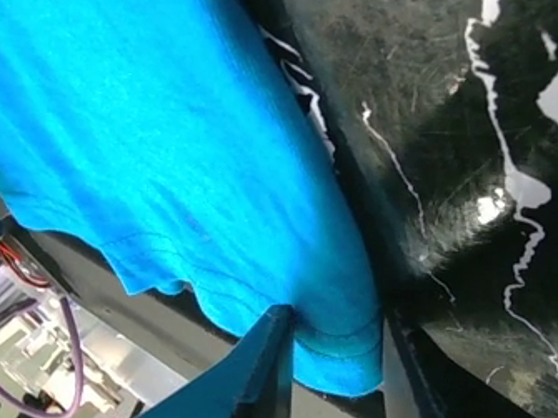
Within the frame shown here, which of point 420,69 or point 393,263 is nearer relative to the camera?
point 420,69

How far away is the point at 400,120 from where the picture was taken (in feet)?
0.315

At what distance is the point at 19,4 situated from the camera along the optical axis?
0.487 ft

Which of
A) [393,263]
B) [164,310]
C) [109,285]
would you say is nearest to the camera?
[393,263]

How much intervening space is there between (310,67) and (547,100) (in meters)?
0.040

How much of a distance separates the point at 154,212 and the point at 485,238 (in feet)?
0.356

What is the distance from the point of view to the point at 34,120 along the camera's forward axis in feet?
0.640

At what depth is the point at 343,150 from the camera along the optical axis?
11.3 centimetres

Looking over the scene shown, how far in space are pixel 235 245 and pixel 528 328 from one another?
2.78 inches

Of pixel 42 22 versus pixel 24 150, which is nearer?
pixel 42 22

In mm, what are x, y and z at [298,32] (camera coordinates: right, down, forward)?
(3, -26, 98)

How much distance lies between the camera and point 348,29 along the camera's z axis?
0.090 metres

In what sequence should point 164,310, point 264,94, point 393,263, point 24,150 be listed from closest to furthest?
point 264,94 < point 393,263 < point 24,150 < point 164,310

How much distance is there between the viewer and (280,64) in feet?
0.351

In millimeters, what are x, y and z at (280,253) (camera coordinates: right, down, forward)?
(1, 10, 139)

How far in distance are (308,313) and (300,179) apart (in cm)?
4.0

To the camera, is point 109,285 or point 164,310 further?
point 109,285

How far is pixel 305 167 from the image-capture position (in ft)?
0.374

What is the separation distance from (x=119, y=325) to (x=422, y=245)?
37.7 cm

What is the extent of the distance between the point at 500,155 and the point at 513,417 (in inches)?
1.36

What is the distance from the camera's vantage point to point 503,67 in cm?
7.6

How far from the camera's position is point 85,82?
15.4cm

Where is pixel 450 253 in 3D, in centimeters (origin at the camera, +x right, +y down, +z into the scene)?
(3.0, 0.8, 11.3)
